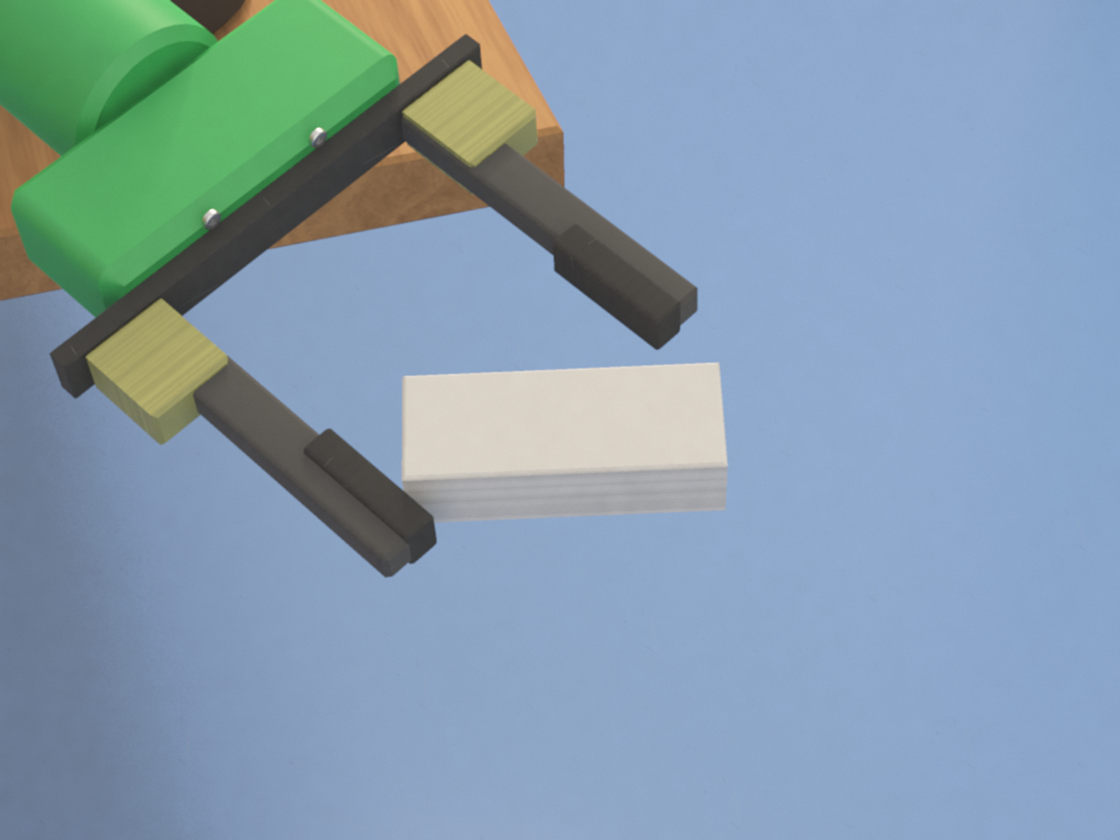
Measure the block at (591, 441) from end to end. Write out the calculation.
Physical size: about 7.1 cm
Edges: (403, 450), (724, 436)
Size in the image = sqrt((724 - 403)^2 + (450 - 436)^2) = 321 px
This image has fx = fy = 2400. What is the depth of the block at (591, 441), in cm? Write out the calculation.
Distance = focal length * physical size / size in the image = 2400 * 7.1 / 321 = 53.1 cm
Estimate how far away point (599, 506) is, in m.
0.538
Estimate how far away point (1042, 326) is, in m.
1.971
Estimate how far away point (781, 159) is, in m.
2.163
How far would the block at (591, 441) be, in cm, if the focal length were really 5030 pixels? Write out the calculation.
Distance = focal length * physical size / size in the image = 5030 * 7.1 / 321 = 111.3 cm
